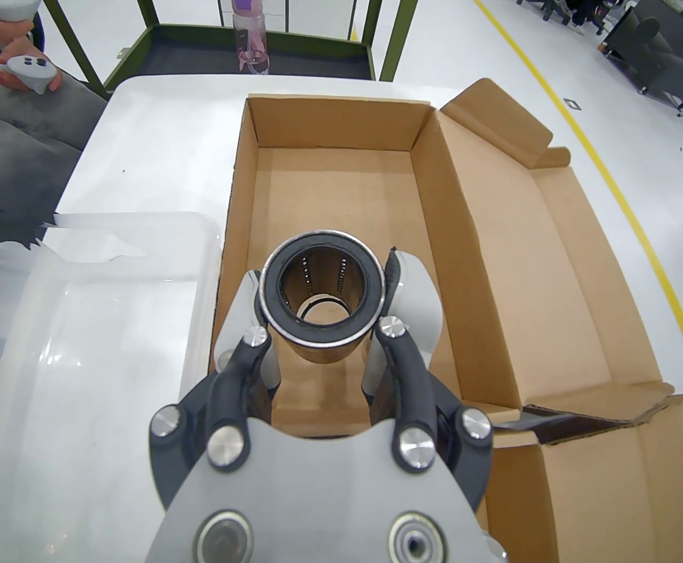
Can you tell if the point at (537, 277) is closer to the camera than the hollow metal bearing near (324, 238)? No.
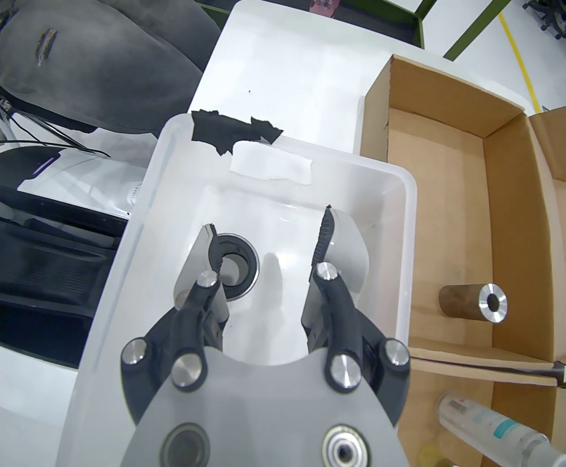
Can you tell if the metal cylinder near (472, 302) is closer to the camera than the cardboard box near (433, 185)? Yes.
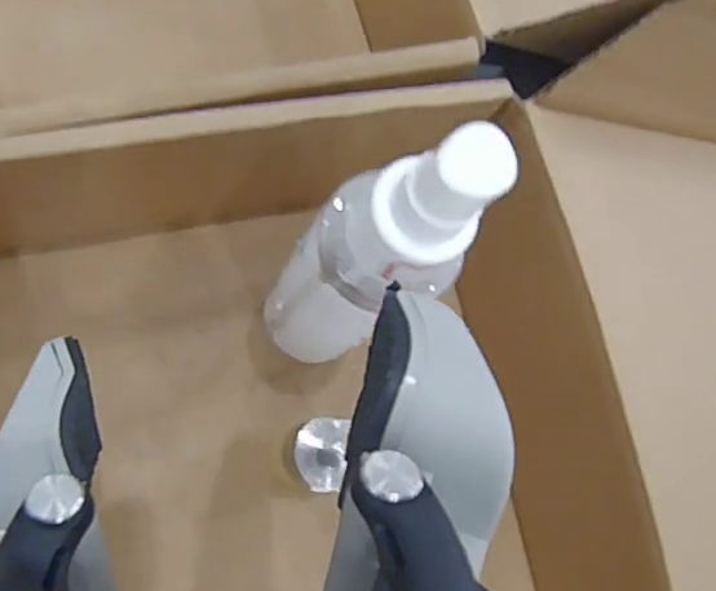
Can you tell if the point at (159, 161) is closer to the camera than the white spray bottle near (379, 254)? No.
